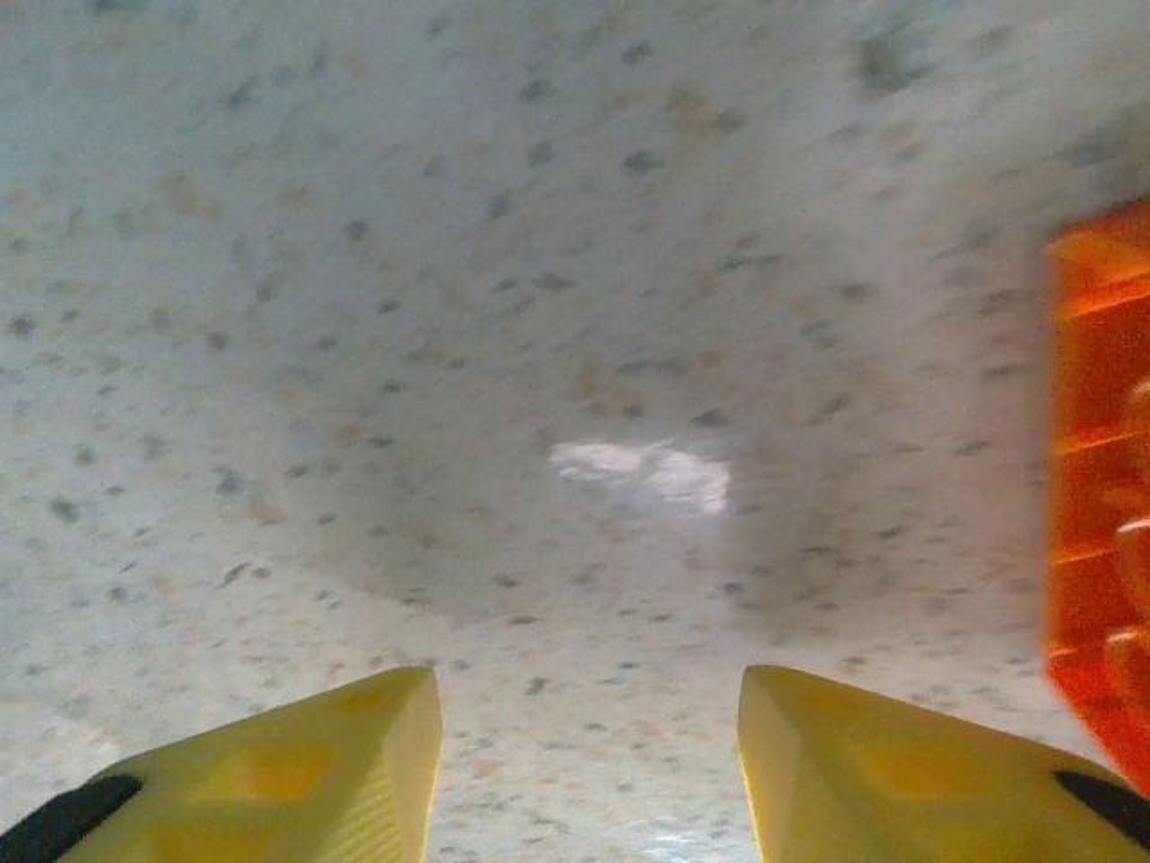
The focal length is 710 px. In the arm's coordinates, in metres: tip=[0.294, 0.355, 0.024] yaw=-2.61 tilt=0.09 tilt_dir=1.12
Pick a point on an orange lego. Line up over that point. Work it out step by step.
Orange lego: pixel (1100, 448)
Where the gripper would land: (593, 639)
Error right in the picture ≈ 0.058 m
Error up in the picture ≈ 0.035 m
Picture right, in the arm's axes = (cos(yaw), sin(yaw)) = (cos(-2.61), sin(-2.61)) = (-0.862, -0.507)
Picture up, in the arm's axes = (-sin(yaw), cos(yaw)) = (0.507, -0.862)
Move = error right × picture right + error up × picture up = 0.058 × (-0.862, -0.507) + 0.035 × (0.507, -0.862) = (-0.032, -0.060) m
Target = tip + move = (0.294, 0.355) + (-0.032, -0.060) = (0.262, 0.295) m
Length of the move = √((-0.032)² + (-0.060)²) = 0.068 m
Lined up to begin with (within 0.02 m)? 0.068 ≥ 0.02, so no
